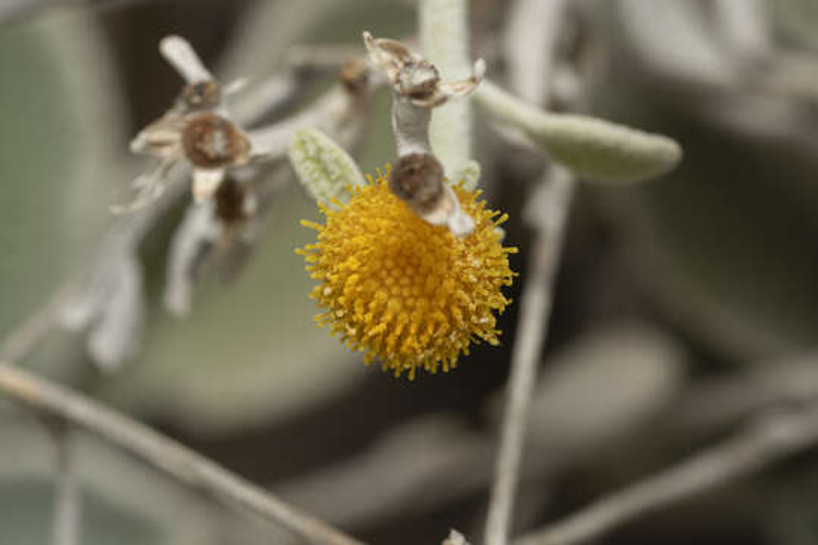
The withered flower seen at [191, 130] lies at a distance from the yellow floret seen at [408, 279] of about 2.3 centimeters.
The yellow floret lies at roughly 9.4 centimeters from the camera.
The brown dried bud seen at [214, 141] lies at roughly 10.6 centimeters from the camera.
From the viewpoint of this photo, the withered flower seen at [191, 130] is 10.6 centimeters away.
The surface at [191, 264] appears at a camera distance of 12.3 centimeters.
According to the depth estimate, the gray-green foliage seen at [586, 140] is 10.6 centimeters from the camera.
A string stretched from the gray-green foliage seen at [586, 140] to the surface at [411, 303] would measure 2.2 centimeters.
